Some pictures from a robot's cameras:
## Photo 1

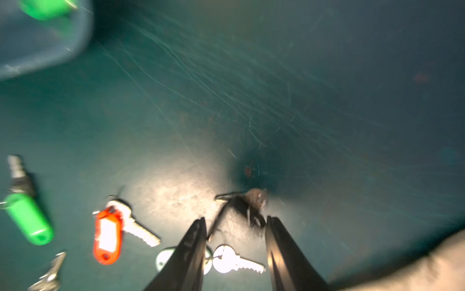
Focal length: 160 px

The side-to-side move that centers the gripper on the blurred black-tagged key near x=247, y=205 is 8 mm to the right.
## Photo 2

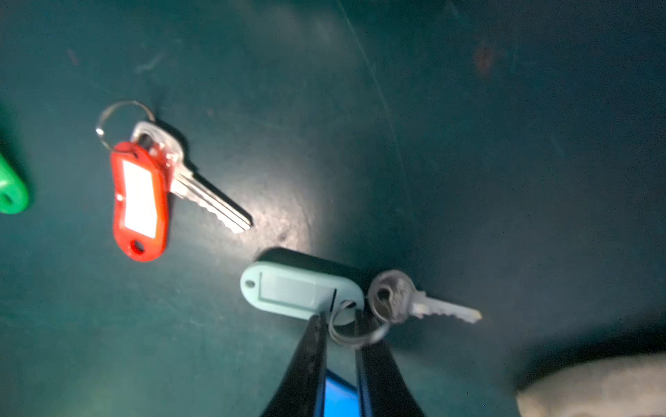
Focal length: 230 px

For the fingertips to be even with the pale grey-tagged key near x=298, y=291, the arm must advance 6 mm.
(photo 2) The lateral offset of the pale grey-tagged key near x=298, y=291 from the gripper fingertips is 18 mm to the left.
